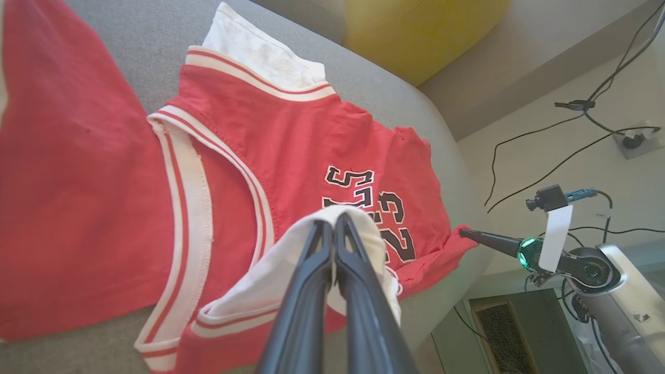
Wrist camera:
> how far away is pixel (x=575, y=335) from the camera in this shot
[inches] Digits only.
24.1
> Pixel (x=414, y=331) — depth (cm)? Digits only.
30.9
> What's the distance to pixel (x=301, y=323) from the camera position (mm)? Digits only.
61
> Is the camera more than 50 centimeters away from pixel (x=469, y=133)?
Yes
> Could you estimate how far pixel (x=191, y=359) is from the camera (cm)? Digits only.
13.2
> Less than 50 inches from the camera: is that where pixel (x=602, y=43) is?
Yes
